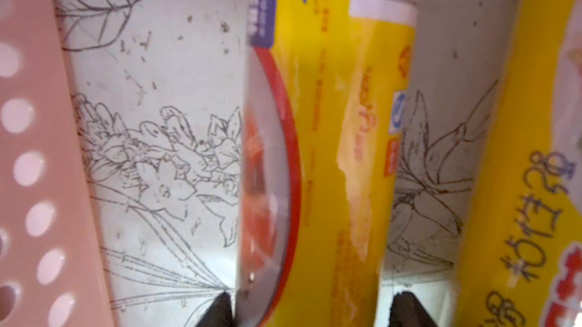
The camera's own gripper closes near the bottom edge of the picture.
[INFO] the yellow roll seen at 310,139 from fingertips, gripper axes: 1 mm left, 55 mm up, 4 mm back
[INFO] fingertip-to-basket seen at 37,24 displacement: 85 mm left, 67 mm up, 40 mm forward
